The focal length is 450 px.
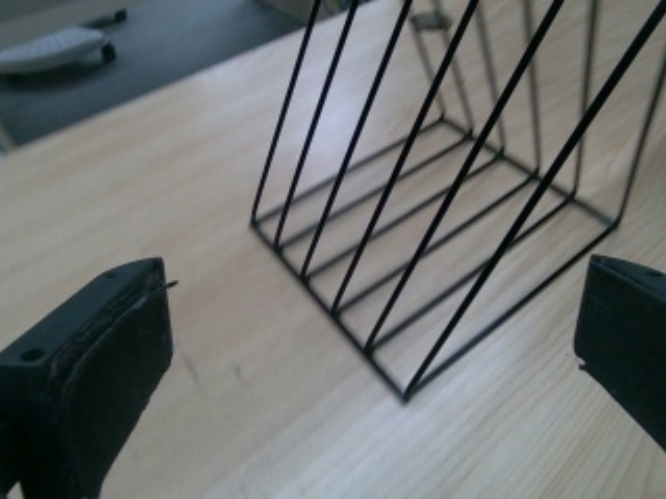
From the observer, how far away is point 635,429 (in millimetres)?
223

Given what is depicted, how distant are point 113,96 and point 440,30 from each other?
1359 millimetres

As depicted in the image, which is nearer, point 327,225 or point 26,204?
point 327,225

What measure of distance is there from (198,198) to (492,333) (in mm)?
225

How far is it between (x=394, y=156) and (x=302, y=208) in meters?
0.088

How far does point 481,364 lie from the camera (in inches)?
9.74

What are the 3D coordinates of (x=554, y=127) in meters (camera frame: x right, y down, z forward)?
(0.181, -0.100, 0.372)

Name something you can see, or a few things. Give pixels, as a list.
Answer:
- wire rack [465,208]

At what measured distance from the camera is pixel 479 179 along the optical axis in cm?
33.7

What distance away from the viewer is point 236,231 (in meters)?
0.315

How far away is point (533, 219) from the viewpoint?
31.0 centimetres

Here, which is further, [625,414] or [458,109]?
[458,109]

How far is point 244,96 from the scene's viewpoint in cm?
42.3

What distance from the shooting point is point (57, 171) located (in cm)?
36.7

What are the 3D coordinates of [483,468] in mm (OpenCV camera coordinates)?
(71, 104, 215)

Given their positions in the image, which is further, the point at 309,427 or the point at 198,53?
the point at 198,53

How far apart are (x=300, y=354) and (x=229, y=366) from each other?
0.132ft

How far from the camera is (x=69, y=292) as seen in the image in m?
0.290
